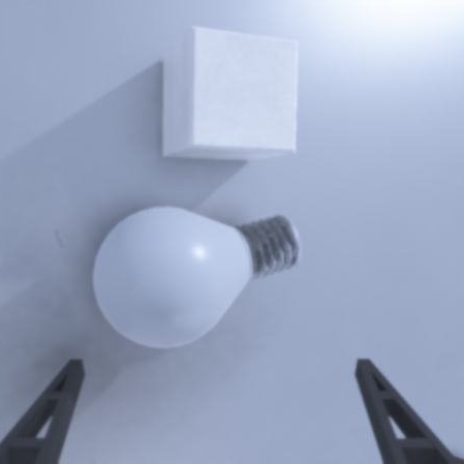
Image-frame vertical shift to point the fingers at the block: up
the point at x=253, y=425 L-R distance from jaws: right by 1.3 centimeters
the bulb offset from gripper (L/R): left by 0.9 centimeters
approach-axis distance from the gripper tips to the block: 2.7 centimeters
